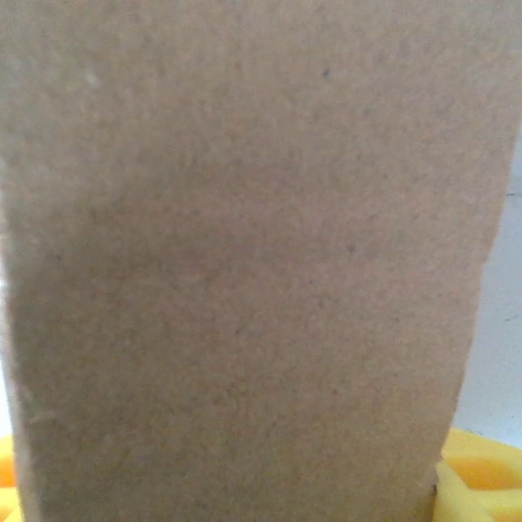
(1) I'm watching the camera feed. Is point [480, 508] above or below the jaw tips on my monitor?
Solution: below
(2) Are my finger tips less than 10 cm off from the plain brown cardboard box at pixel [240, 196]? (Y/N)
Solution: Y
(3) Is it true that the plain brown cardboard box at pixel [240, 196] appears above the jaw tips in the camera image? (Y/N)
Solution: Y
